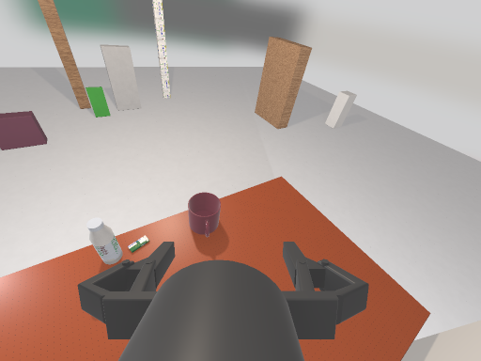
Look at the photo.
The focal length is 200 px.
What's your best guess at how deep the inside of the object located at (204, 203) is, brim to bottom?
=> 86 millimetres
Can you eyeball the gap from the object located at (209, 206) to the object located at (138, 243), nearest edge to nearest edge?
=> 123 millimetres
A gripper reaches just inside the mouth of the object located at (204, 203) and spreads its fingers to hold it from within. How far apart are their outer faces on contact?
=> 95 millimetres
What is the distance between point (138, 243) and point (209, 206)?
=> 237 millimetres
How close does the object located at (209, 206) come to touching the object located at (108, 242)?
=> 195 millimetres
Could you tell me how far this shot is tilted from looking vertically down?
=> 49°
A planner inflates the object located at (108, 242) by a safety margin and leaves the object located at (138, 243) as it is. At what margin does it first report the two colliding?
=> 16 millimetres
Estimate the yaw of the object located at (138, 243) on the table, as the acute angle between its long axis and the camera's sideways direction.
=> 49°
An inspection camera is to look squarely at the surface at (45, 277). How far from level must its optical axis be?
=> 90°
